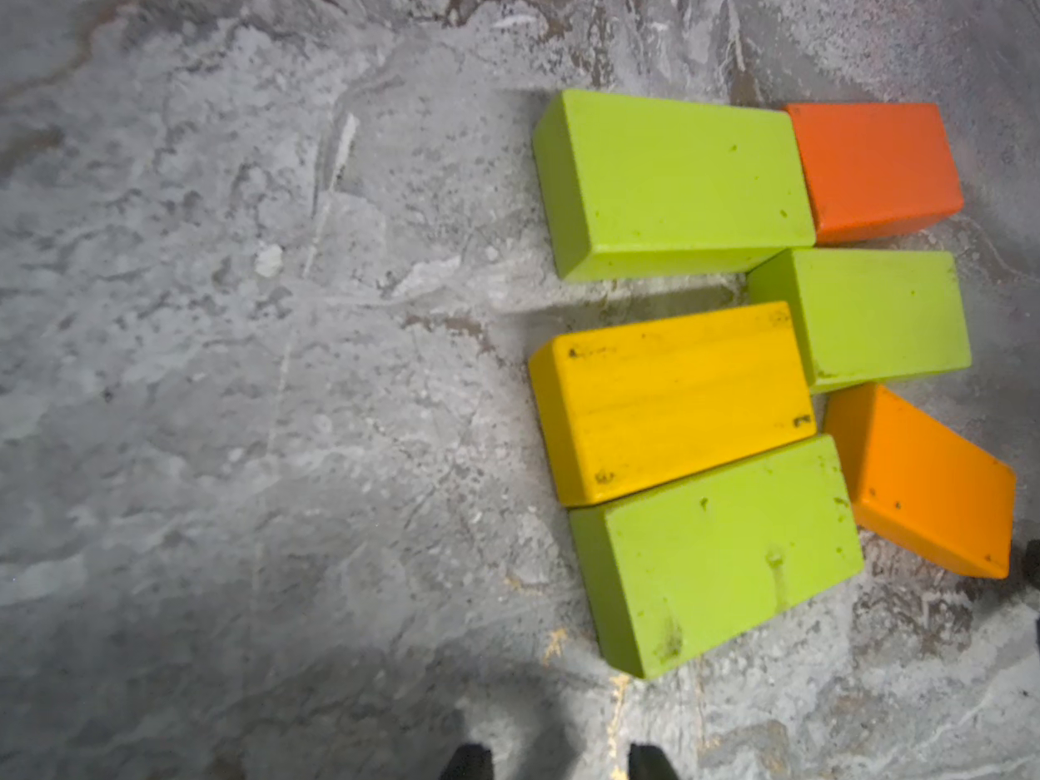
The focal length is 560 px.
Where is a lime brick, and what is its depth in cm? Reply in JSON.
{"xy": [875, 304], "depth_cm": 12.9}
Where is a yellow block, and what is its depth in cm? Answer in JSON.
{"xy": [669, 397], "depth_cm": 10.3}
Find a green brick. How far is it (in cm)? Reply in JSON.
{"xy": [669, 182], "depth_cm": 10.8}
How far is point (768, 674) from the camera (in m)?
0.123
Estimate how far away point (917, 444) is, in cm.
13.2
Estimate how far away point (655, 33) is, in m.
0.127
